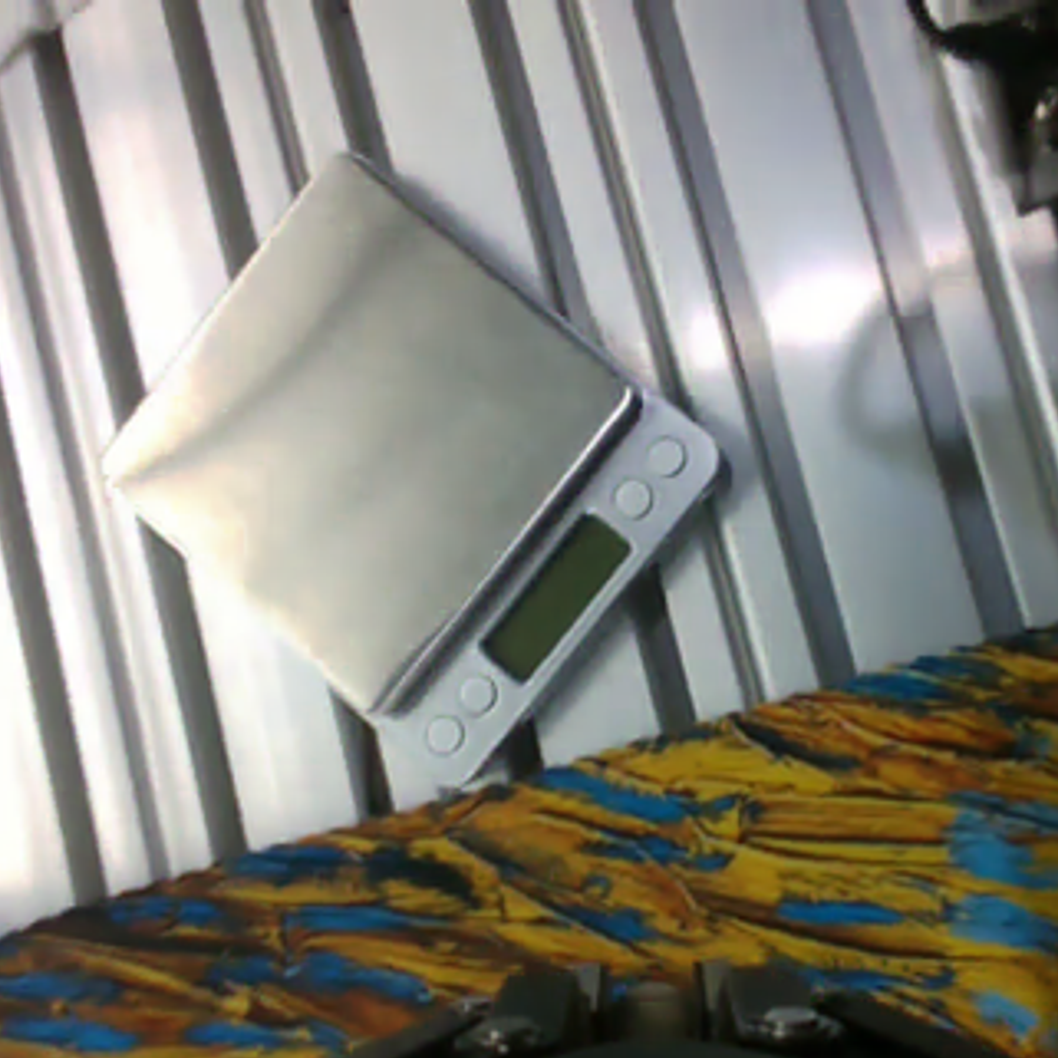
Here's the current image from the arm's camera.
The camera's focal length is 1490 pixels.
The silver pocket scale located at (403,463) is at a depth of 35.4 centimetres.
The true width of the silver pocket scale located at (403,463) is 12.3 centimetres.
